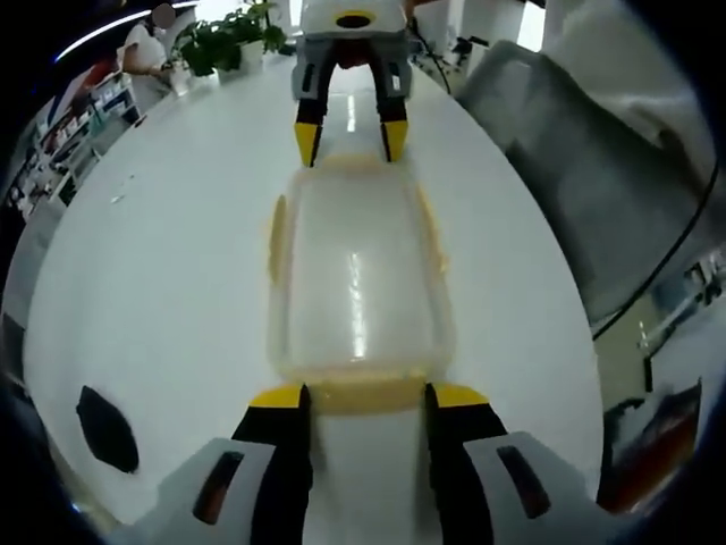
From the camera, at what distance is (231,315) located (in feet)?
0.473

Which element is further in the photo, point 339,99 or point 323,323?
point 339,99

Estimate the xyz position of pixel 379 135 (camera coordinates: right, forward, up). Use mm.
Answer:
(12, 250, 161)

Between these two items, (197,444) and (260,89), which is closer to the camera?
(197,444)

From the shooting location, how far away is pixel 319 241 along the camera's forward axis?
172 mm

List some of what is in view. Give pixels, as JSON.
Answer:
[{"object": "white table", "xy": [159, 285]}, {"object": "clear plastic container", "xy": [357, 285]}, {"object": "grey mesh chair", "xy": [601, 194]}]

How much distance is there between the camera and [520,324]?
5.74 inches

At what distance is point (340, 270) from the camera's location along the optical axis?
16.2cm

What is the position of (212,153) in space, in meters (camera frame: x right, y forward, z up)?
(-0.210, 0.244, 0.160)

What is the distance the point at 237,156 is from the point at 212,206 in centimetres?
8.6

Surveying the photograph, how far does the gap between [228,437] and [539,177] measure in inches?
15.82

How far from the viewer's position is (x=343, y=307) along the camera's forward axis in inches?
5.91

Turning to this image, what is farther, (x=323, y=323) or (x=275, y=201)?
(x=275, y=201)

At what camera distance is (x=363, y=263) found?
166mm

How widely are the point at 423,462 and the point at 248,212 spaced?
0.227 meters

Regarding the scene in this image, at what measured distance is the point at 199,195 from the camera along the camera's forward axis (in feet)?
0.666

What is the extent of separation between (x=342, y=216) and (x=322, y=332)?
9.2 centimetres

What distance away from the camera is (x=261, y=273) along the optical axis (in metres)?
0.160
